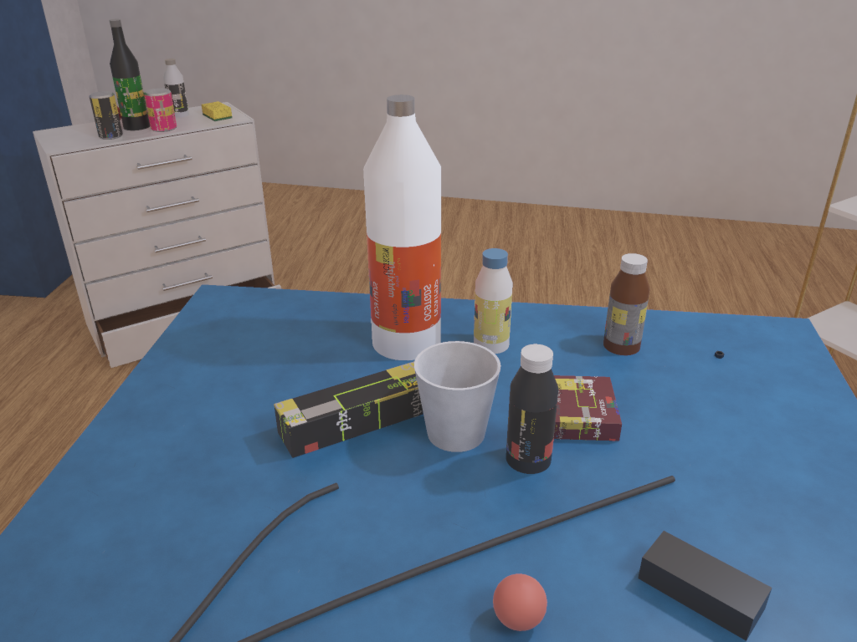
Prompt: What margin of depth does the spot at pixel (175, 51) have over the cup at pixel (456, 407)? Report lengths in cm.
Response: Something like 272.6 centimeters.

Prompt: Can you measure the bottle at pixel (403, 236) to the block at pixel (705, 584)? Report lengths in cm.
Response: Around 46.5 centimeters.

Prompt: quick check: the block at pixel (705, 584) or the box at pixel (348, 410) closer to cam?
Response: The block, by the look of it.

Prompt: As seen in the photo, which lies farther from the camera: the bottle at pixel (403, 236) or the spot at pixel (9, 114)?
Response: Probably the spot at pixel (9, 114).

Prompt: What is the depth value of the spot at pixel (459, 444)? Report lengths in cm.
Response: Maybe 78.6 centimeters.

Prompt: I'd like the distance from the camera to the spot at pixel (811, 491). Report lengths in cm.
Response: Close to 74.1 centimeters.

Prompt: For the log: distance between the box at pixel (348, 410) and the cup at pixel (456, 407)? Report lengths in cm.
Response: roughly 11.9 centimeters

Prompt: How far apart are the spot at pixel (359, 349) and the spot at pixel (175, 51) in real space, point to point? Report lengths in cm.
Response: Just about 301.4 centimeters.

